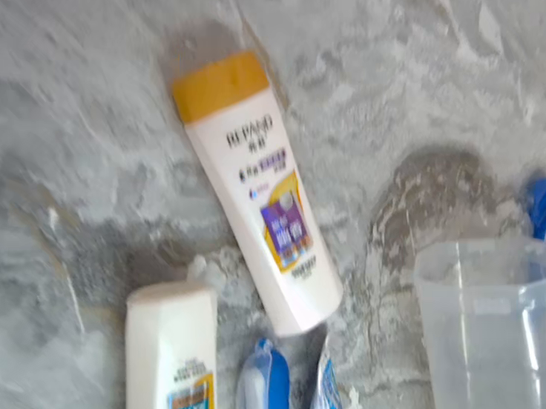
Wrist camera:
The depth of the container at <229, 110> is 20 cm.
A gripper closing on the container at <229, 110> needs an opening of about 4 cm.
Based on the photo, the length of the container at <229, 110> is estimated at 12 cm.
